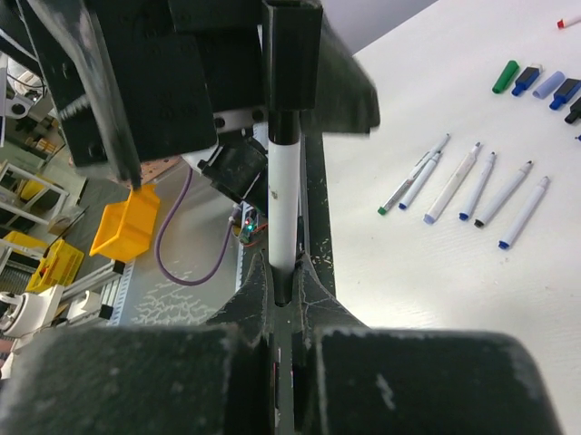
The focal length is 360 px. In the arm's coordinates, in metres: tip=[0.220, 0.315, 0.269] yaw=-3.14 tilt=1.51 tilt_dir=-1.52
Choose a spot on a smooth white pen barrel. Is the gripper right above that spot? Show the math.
Smooth white pen barrel: pixel (537, 194)
Where the gripper would land: (452, 365)
Gap right in the picture ≈ 0.118 m
Gap up in the picture ≈ 0.143 m
Picture right, in the arm's axes = (cos(yaw), sin(yaw)) = (cos(-3.14), sin(-3.14)) = (-1.000, -0.002)
Picture up, in the arm's axes = (-sin(yaw), cos(yaw)) = (0.002, -1.000)
Move = gap right × picture right + gap up × picture up = 0.118 × (-1.000, -0.002) + 0.143 × (0.002, -1.000) = (-0.118, -0.143) m
Goal = tip + move = (0.220, 0.315) + (-0.118, -0.143) = (0.102, 0.172) m
Distance to move = √((-0.118)² + (-0.143)²) = 0.185 m
Lined up (within 0.02 m)? 0.185 ≥ 0.02, so no
